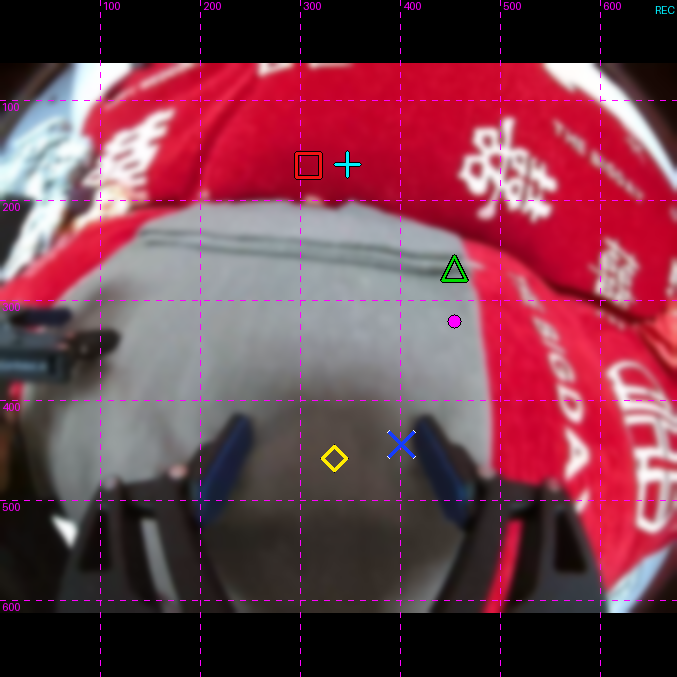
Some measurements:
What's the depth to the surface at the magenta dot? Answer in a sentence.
From the lens, the surface at the magenta dot is about 0.166 meters away.
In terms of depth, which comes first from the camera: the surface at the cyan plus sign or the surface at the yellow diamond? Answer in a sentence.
The surface at the cyan plus sign and the surface at the yellow diamond differ in depth, and the closer of them is the surface at the yellow diamond.
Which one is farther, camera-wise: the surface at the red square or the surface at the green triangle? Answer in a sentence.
Looking at the surface at the red square and the surface at the green triangle, the one further back is the surface at the red square.
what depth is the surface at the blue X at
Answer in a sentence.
Measured from the camera, the surface at the blue X is 0.112 meters away.
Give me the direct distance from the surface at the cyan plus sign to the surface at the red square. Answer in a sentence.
distance from the surface at the cyan plus sign to the surface at the red square is roughly 0.067 meters
